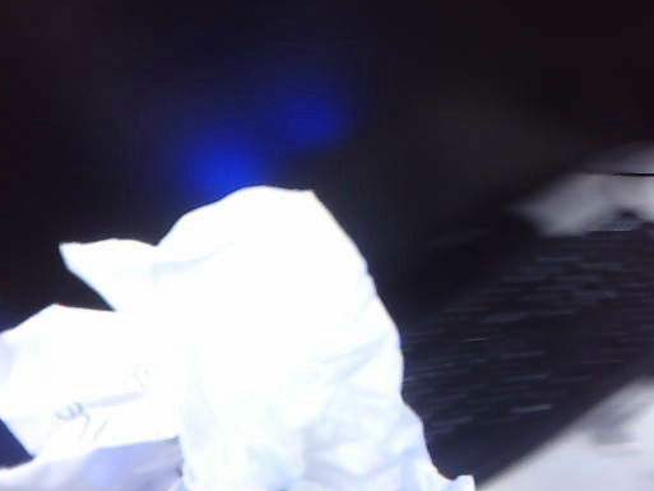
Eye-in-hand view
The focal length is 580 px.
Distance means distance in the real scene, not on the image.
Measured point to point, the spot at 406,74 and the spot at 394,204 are 10 centimeters apart.
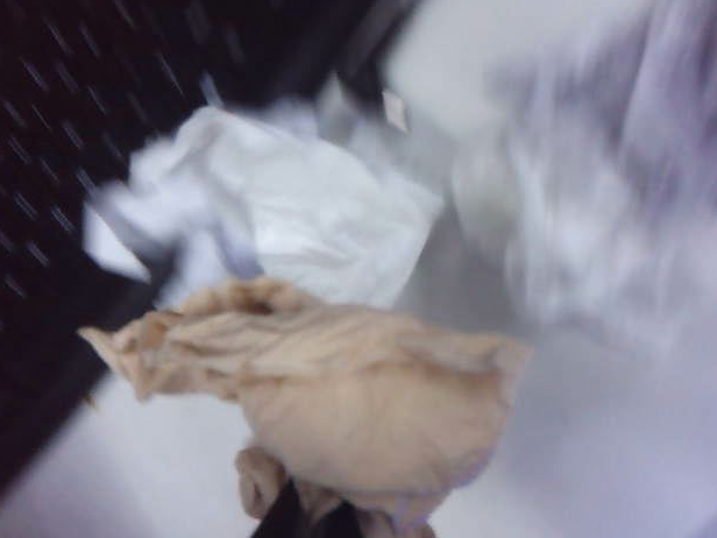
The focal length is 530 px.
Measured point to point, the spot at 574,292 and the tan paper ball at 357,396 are 9 centimeters apart.
